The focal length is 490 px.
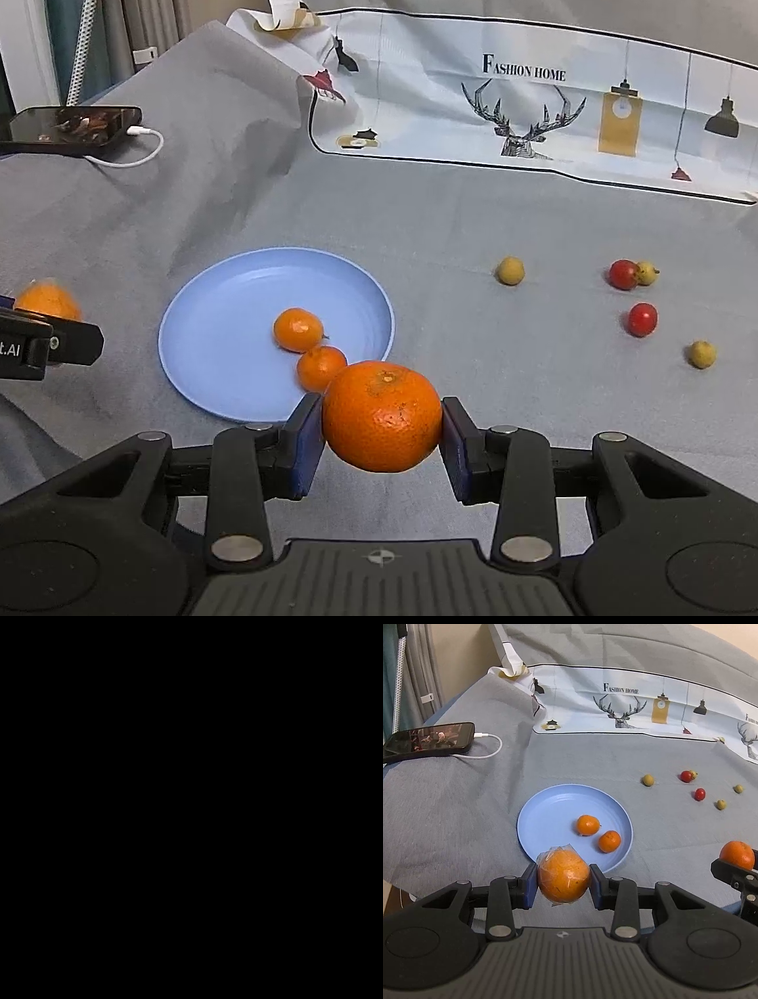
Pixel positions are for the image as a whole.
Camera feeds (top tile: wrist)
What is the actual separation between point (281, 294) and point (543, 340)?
0.243 m

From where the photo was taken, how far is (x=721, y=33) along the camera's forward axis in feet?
1.634

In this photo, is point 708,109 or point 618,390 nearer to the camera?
point 618,390

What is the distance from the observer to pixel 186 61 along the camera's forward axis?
484 mm

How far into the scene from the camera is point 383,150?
683mm

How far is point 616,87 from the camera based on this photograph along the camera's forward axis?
24.07 inches

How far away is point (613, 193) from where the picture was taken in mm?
586

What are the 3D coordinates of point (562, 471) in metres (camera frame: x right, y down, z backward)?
(0.036, 0.033, -0.090)

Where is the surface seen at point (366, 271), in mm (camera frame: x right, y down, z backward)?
(-12, -36, -496)

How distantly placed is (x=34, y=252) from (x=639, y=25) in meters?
0.773

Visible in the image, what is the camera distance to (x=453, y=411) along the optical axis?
0.414 ft

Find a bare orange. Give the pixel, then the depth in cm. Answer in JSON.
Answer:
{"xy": [382, 414], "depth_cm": 12.5}

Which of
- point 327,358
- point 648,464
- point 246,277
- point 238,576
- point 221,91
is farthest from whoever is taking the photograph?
point 221,91

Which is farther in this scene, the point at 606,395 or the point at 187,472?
the point at 606,395

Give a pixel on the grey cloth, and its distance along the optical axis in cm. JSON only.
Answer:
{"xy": [520, 204], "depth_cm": 57.9}

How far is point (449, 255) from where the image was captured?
515 millimetres

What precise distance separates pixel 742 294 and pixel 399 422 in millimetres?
527

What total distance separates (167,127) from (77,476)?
17.78 inches

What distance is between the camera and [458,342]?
1.397 feet
